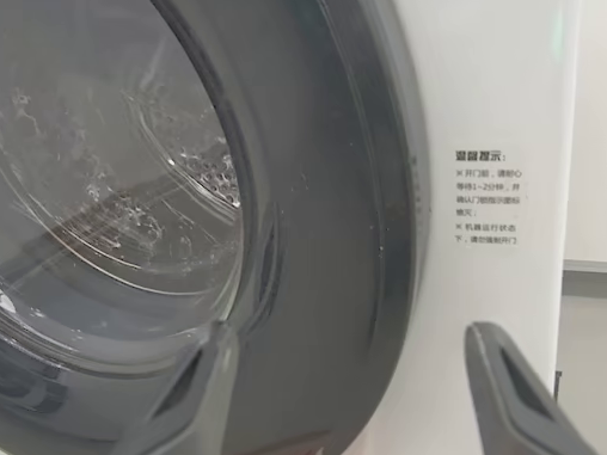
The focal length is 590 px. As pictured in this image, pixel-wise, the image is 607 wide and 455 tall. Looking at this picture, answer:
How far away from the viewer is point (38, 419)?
0.393 m

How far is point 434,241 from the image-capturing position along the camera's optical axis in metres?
0.258

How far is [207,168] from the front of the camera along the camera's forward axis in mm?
328

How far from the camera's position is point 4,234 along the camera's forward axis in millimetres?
418

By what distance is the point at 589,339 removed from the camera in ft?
2.576

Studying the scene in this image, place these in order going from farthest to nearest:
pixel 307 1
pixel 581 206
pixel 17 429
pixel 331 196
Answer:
pixel 581 206
pixel 17 429
pixel 331 196
pixel 307 1

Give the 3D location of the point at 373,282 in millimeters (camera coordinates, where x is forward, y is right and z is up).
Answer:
(229, 27, -22)

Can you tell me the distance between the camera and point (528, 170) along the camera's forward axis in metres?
0.230

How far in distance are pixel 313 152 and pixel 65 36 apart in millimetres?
186

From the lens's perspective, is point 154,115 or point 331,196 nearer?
point 331,196

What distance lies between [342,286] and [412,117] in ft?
0.234

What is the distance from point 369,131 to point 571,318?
74.6cm

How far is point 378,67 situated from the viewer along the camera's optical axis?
0.199m

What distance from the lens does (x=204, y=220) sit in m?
0.351

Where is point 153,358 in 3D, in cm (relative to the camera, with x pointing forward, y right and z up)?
(37.2, -9.6, -8.4)

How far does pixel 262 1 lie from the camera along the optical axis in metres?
0.204

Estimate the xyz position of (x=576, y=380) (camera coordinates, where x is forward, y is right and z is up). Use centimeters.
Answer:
(71.9, 34.2, -19.2)

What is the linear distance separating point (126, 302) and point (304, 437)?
7.04 inches

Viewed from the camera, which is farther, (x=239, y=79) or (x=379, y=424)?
(x=379, y=424)

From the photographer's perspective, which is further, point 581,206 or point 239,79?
point 581,206

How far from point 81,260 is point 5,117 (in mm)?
102

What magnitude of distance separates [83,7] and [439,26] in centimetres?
18.9

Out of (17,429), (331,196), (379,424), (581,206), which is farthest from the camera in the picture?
(581,206)
